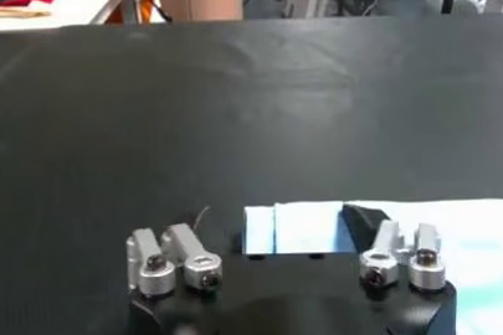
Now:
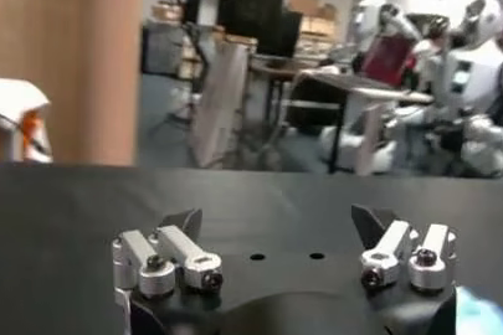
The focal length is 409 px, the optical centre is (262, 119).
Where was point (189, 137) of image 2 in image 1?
[282, 5]
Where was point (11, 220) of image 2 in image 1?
[193, 73]
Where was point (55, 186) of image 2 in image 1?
[217, 41]
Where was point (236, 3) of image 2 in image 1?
out of view
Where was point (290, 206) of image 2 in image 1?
[473, 47]
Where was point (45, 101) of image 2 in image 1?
out of view
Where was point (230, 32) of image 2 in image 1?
out of view
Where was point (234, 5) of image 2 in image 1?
out of view
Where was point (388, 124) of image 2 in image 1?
out of view
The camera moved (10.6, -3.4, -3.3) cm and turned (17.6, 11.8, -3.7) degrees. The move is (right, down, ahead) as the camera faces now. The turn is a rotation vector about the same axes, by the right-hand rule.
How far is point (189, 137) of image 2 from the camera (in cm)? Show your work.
In image 1: (282, 5)
Lens distortion: small
Without the rotation = (282, 5) rotated by (-17.6, -11.8, 3.7) degrees = (201, 132)
Shift in x = 201 - 189 = 12 px
Pixels from centre = 201 - 262 = -61 px
Depth = (focal length * move right - pixels from centre * move ahead) / shift = (409 * 10.6 - (-61) * (-3.3)) / 12 = (4335.4 - 201.3) / 12 = 4134.1 / 12 = 344.5 cm
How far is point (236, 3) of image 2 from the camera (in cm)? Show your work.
In image 1: out of view, so can't triangulate
Depth: about 225.3 cm
